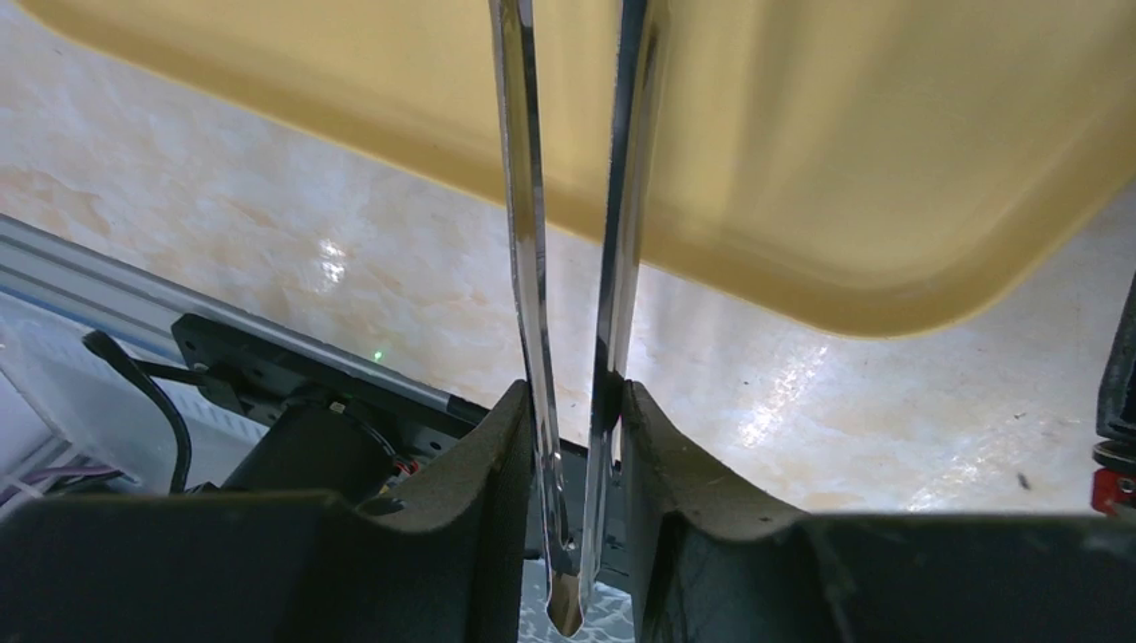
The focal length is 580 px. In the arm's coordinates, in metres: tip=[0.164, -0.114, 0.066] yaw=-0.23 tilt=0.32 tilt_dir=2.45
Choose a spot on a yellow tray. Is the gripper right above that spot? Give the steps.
Yellow tray: pixel (896, 146)
Where the gripper would land: (627, 270)
Error right in the picture ≈ 0.063 m
Error up in the picture ≈ 0.054 m
Picture right, in the arm's axes = (cos(yaw), sin(yaw)) = (cos(-0.23), sin(-0.23)) = (0.974, -0.228)
Picture up, in the arm's axes = (-sin(yaw), cos(yaw)) = (0.228, 0.974)
Move = error right × picture right + error up × picture up = 0.063 × (0.974, -0.228) + 0.054 × (0.228, 0.974) = (0.074, 0.038) m
Goal = tip + move = (0.164, -0.114) + (0.074, 0.038) = (0.238, -0.076) m
Length of the move = √(0.074² + 0.038²) = 0.083 m
Lined up (within 0.02 m)? 0.083 ≥ 0.02, so no
